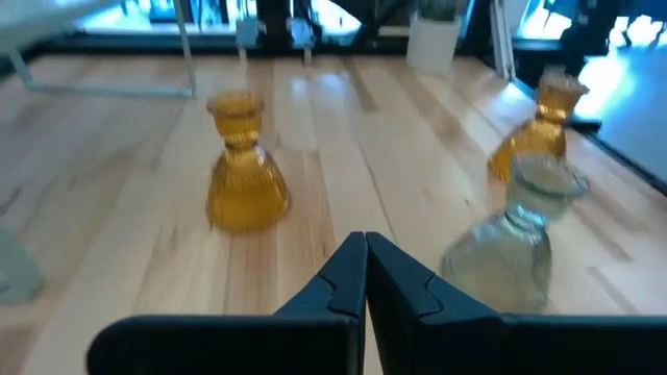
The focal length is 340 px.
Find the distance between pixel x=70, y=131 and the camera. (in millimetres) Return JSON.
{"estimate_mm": 371}
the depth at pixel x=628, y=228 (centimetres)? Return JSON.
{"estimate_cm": 28.8}
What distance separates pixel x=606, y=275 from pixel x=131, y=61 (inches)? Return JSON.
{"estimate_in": 26.2}
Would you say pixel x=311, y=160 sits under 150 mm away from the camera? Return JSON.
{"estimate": false}
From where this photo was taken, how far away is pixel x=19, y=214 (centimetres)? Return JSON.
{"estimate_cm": 27.0}
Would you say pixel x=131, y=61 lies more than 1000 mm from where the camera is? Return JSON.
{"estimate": false}
